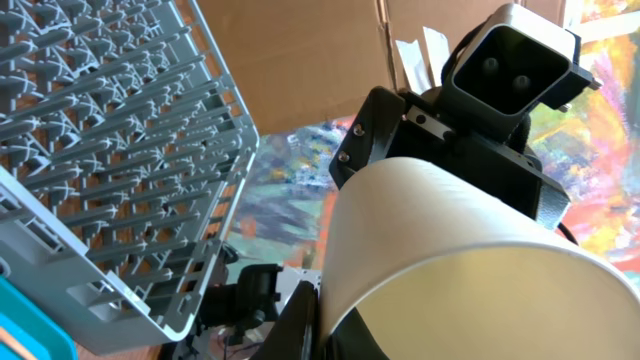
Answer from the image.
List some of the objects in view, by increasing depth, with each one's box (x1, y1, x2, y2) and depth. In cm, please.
gray plastic dish rack: [0, 0, 258, 354], 47.3 cm
cardboard box: [199, 0, 562, 134], 81.9 cm
colorful abstract painting: [228, 0, 640, 285], 115.7 cm

